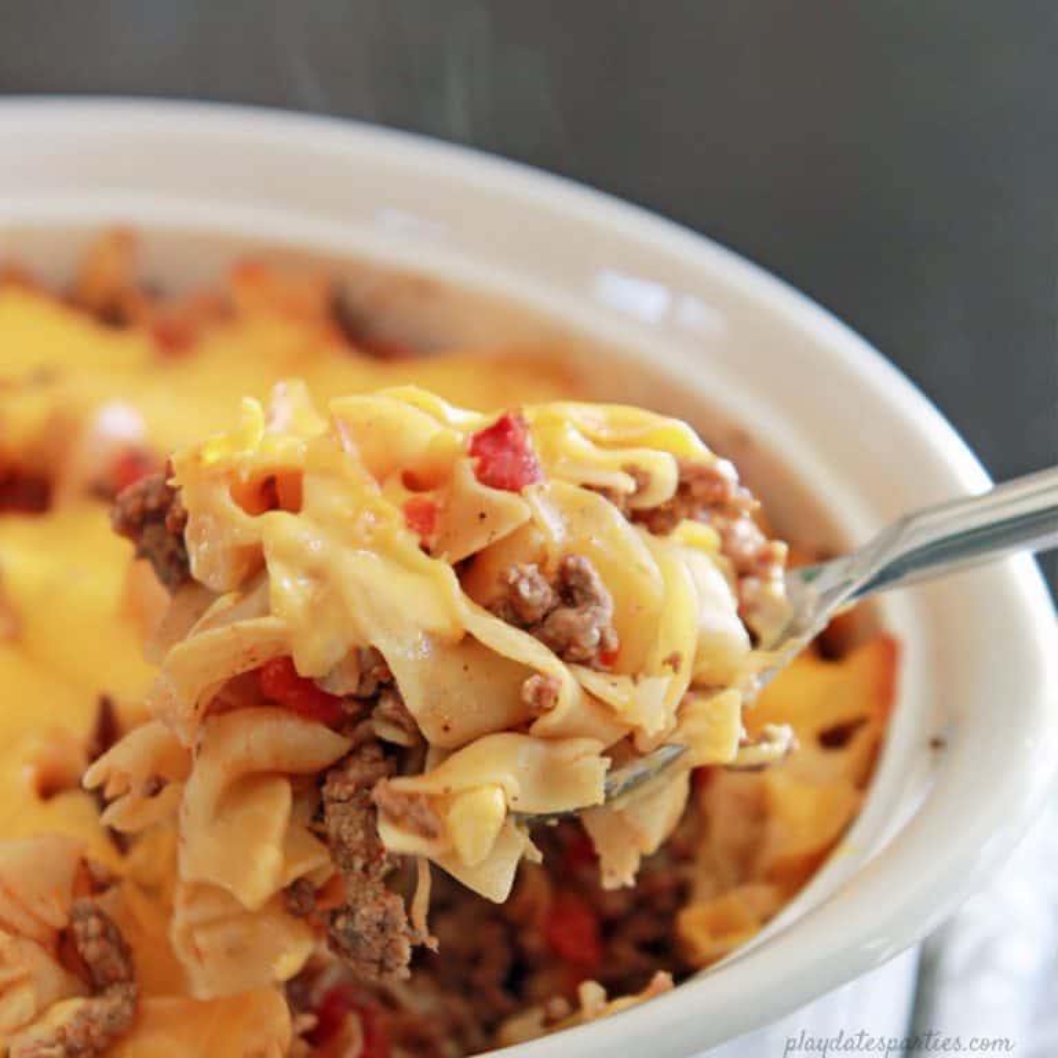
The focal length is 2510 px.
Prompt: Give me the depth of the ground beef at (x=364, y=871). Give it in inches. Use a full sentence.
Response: The ground beef at (x=364, y=871) appears at a camera distance of 13.6 inches.

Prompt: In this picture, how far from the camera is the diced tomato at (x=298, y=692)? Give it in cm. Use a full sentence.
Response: The depth of the diced tomato at (x=298, y=692) is 35.1 centimetres.

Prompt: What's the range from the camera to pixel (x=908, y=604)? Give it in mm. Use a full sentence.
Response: The range from the camera to pixel (x=908, y=604) is 420 millimetres.

